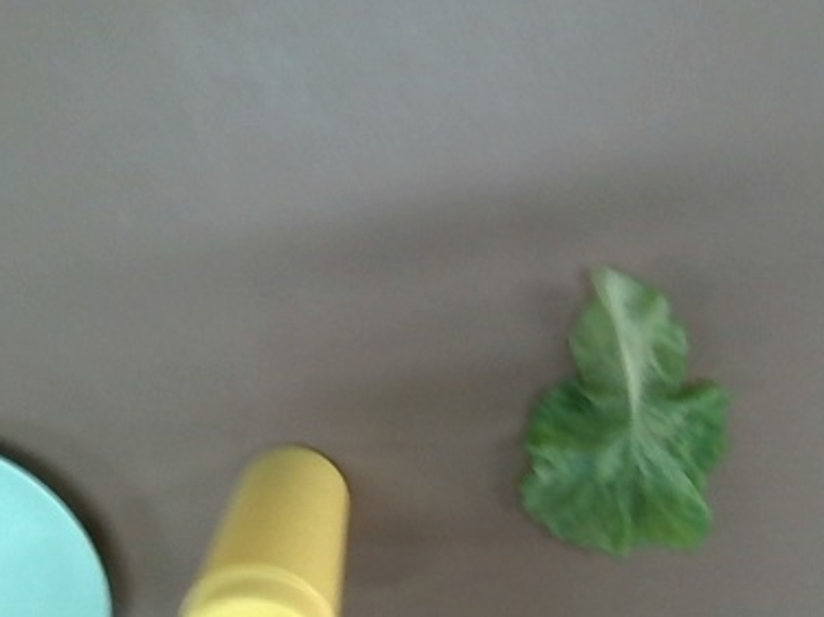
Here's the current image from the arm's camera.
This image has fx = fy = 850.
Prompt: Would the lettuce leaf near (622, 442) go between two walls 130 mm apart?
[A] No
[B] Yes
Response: [B]

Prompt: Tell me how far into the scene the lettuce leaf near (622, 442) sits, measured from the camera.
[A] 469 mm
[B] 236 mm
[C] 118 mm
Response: [A]

